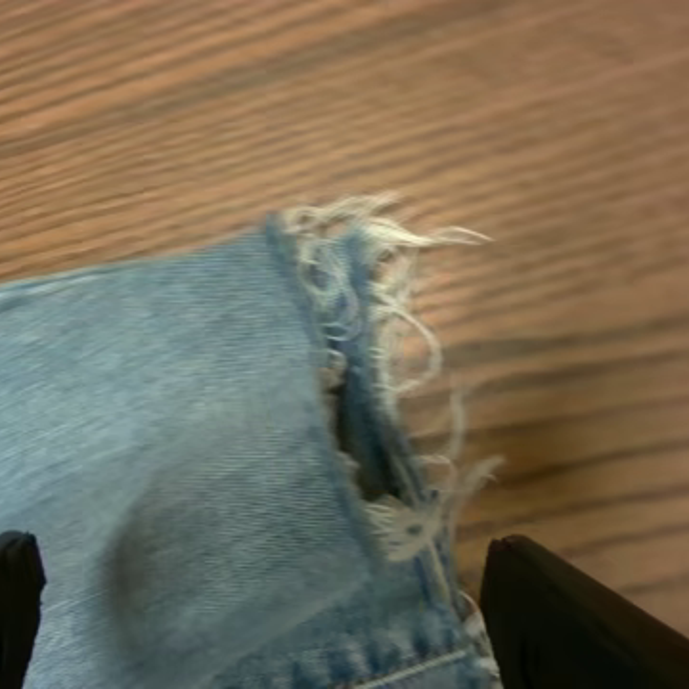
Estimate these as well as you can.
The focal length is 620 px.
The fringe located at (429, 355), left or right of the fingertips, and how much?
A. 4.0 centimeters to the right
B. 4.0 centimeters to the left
A
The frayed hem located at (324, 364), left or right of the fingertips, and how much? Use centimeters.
1.5 centimeters to the right
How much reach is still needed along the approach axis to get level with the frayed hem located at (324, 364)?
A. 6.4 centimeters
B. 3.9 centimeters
A
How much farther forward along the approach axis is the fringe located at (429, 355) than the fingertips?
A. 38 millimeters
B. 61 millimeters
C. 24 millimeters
B
